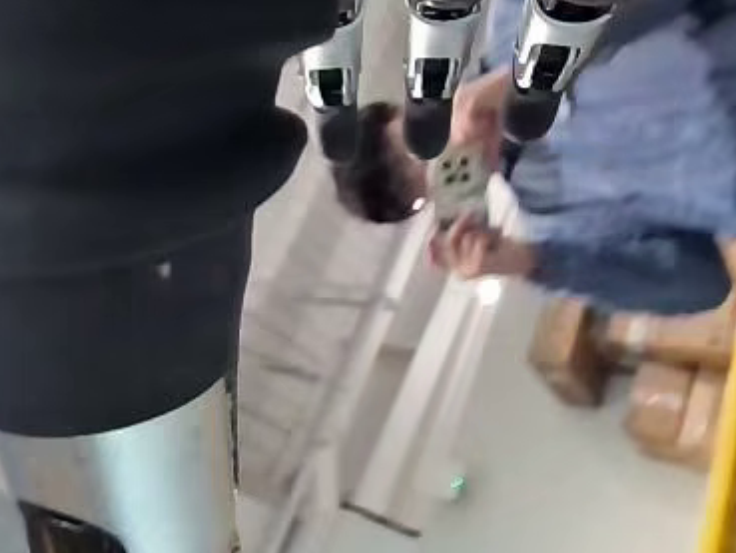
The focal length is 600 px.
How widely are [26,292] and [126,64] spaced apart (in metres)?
0.021

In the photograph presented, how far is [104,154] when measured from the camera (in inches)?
1.84

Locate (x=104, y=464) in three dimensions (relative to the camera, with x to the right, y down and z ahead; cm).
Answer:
(-2.8, 2.0, 6.4)

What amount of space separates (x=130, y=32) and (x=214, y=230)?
1.9cm

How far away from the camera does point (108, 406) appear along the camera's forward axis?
6.0 centimetres

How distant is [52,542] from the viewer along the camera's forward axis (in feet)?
0.226

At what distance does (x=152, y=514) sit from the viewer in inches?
2.71

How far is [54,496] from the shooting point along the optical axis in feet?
0.214

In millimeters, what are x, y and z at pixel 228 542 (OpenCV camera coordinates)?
(-19, 36, 81)

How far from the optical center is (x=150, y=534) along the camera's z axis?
7.0 centimetres

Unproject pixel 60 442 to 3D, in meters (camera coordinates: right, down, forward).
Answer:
(-0.032, 0.017, 0.061)

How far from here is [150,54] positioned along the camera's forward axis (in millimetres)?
44

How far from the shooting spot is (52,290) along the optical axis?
0.168 ft

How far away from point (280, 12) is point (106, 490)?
0.052m

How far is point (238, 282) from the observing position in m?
0.071

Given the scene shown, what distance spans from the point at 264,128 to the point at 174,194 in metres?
0.010
